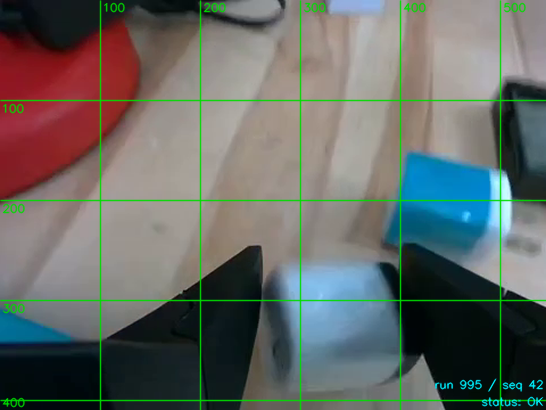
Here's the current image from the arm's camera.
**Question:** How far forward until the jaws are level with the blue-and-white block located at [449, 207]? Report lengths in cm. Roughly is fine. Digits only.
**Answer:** 1

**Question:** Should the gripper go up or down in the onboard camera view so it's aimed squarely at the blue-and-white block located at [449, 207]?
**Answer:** up

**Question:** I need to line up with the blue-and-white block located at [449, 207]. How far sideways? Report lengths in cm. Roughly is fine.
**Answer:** 3 right

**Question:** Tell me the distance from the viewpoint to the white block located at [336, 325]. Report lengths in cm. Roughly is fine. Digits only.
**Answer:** 9

